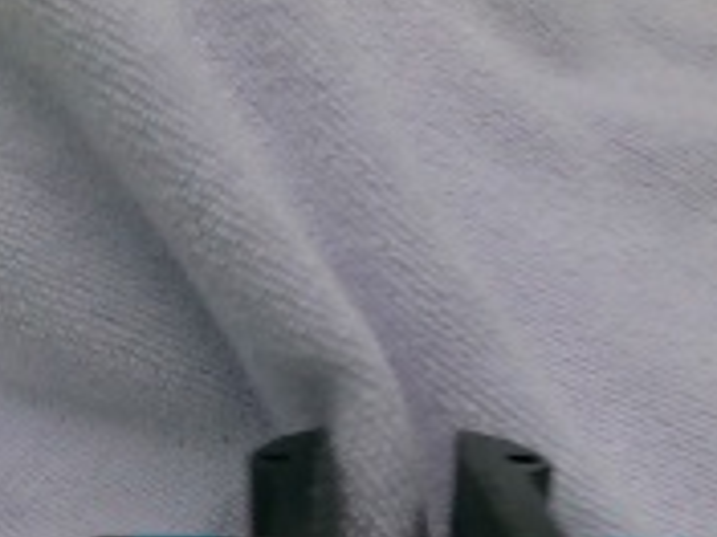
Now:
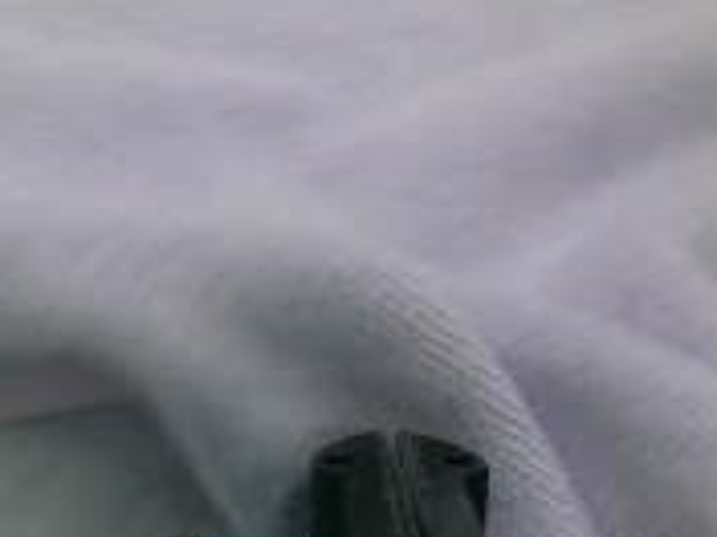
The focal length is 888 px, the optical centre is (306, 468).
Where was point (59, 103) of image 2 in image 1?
out of view
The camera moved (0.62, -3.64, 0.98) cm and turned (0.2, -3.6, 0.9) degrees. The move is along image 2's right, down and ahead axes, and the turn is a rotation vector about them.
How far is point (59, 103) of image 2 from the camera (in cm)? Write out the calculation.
Match in image 1: out of view, so can't triangulate
Estimated depth ≈ 15.7 cm
